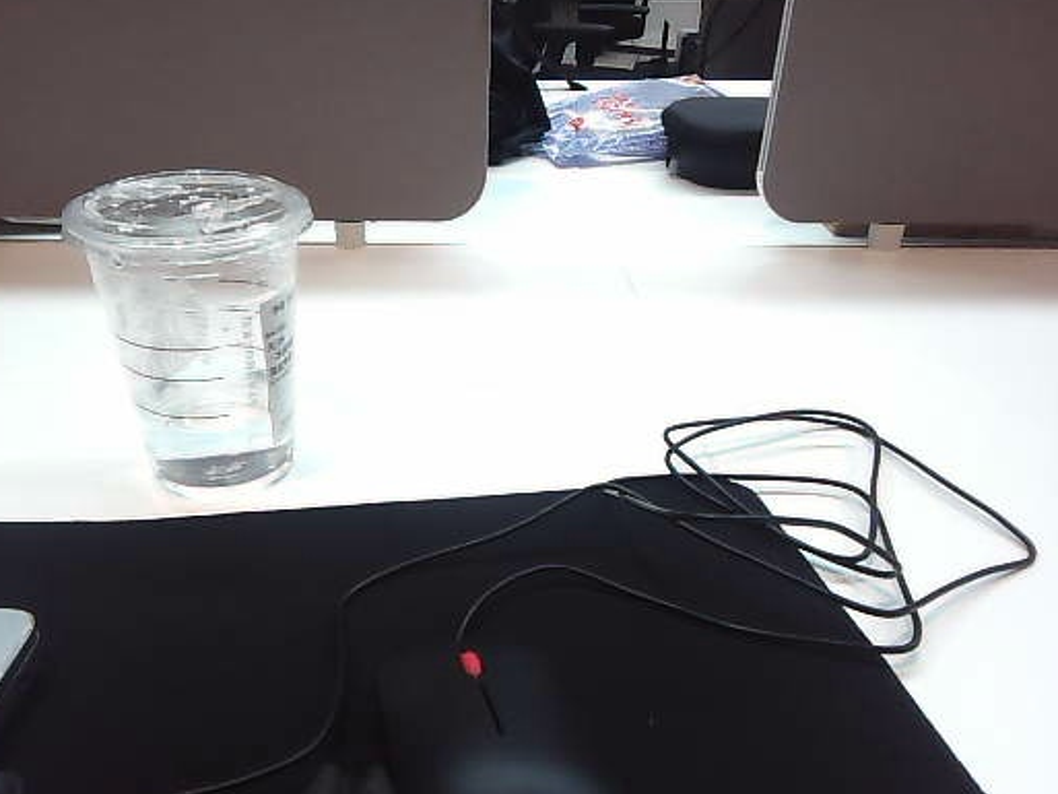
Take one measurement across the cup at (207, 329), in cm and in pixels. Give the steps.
True size ≈ 13.4 cm
Endpoints: (177, 172), (238, 484)
Size in the image = √((238 − 177)² + (484 − 172)²) = 318 px
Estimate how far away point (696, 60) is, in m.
3.461
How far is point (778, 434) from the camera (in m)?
0.468
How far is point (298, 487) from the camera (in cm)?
42.0
